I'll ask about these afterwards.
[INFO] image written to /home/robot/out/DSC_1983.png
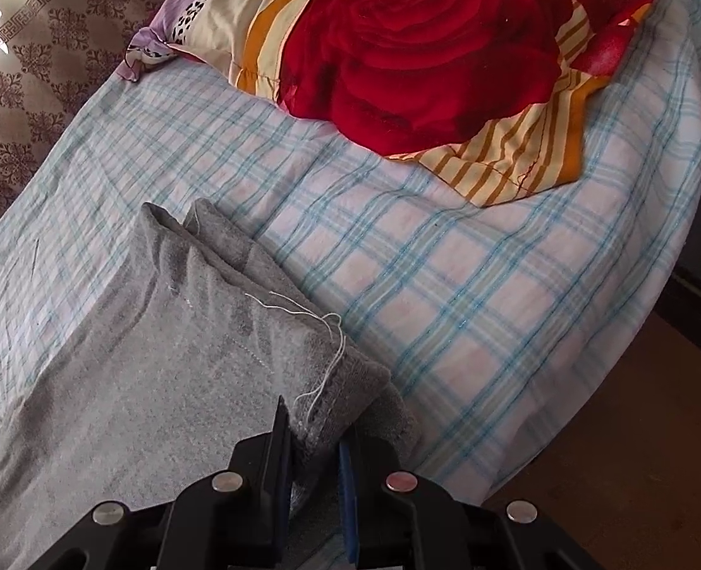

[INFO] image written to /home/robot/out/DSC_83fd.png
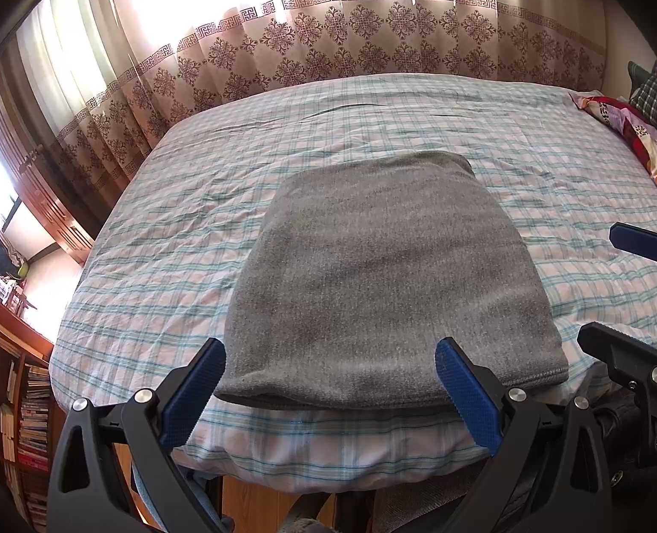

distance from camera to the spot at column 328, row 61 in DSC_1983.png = 22.4 cm
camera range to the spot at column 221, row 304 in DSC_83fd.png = 24.7 cm
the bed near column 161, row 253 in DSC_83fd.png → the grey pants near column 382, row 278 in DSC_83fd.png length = 32.4 cm
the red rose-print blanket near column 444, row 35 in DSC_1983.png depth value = 16.9 cm
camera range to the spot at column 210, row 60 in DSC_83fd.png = 63.8 cm
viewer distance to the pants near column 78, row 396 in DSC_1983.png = 22.2 cm
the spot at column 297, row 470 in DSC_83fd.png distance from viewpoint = 14.0 cm
